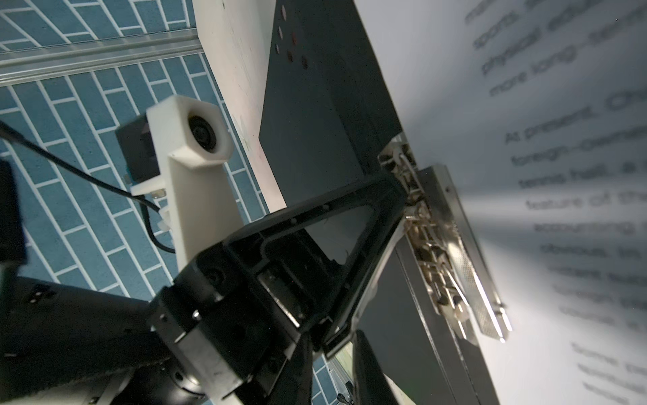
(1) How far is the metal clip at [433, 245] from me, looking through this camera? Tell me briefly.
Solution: About 11 cm.
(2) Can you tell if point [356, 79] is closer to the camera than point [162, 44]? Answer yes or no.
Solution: Yes
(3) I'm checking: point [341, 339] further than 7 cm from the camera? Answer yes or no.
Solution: Yes
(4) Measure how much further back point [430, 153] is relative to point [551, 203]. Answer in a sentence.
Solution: It's 3 cm deeper.
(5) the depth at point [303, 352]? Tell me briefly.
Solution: About 8 cm from the camera.
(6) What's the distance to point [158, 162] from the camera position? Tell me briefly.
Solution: Roughly 11 cm.
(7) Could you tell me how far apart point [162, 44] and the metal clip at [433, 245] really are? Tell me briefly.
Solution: Just about 63 cm.
